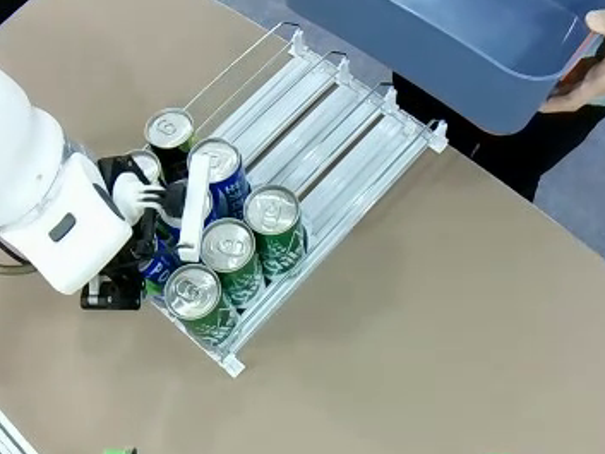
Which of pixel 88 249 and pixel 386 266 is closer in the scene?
pixel 88 249

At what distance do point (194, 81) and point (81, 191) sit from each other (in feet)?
1.457

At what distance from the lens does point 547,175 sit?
1702mm

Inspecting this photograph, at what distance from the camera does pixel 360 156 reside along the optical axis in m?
0.736

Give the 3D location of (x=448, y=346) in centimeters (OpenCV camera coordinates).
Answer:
(15.7, 12.7, 64.1)

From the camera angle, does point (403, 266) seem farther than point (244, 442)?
Yes

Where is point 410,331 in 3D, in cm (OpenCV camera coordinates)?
(11.7, 11.2, 65.1)

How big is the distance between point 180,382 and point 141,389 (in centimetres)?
4.6

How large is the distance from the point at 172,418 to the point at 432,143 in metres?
0.441

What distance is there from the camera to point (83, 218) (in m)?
0.392

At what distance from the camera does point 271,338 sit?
656 mm

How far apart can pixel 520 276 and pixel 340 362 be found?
22.7 cm

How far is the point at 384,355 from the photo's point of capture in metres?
0.641

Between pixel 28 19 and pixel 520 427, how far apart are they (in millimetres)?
909

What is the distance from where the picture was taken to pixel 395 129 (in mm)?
748

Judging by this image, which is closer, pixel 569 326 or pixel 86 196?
pixel 86 196

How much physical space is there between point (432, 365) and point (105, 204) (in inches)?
15.53

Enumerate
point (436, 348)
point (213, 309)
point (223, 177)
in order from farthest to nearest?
point (436, 348) → point (223, 177) → point (213, 309)

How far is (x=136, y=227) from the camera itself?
0.443 metres

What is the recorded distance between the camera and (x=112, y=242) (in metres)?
0.395

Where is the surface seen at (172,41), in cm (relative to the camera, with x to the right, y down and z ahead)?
(-18.3, -26.5, 83.8)

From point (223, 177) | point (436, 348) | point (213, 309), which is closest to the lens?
point (213, 309)

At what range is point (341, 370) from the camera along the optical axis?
638mm
